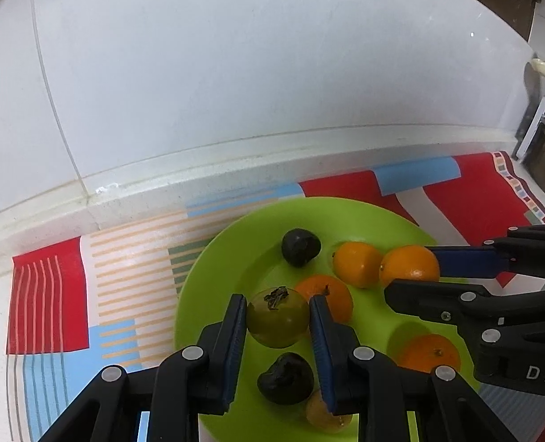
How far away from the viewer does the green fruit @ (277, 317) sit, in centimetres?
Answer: 10.4
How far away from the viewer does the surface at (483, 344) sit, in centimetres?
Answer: 6.0
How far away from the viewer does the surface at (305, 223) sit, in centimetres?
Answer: 22.1
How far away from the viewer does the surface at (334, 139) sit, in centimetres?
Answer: 25.3
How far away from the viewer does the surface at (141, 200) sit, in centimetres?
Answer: 20.6
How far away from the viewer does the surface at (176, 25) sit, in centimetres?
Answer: 13.7
